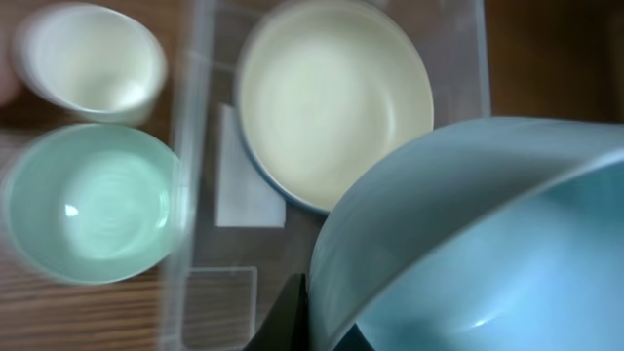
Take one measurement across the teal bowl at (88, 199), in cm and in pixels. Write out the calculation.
True size: about 12.2 cm
Edges: (83, 284), (94, 123)
Apparent size = sqrt((94 - 83)^2 + (284 - 123)^2) = 161 px
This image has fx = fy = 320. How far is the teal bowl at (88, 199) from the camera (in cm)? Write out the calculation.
Distance from the camera = focal length * true size / apparent size = 320 * 12.2 / 161 = 24.2 cm
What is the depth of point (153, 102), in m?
0.303
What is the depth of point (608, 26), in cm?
78.5
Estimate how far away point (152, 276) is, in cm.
28.1
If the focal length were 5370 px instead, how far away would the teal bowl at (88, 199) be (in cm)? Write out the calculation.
Distance from the camera = focal length * true size / apparent size = 5370 * 12.2 / 161 = 406.9 cm
